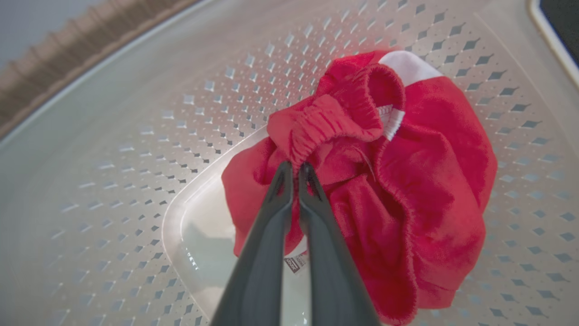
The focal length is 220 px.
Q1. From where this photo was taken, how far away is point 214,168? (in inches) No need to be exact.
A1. 7

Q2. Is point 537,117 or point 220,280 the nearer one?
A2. point 537,117

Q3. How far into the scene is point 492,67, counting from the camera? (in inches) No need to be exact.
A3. 5

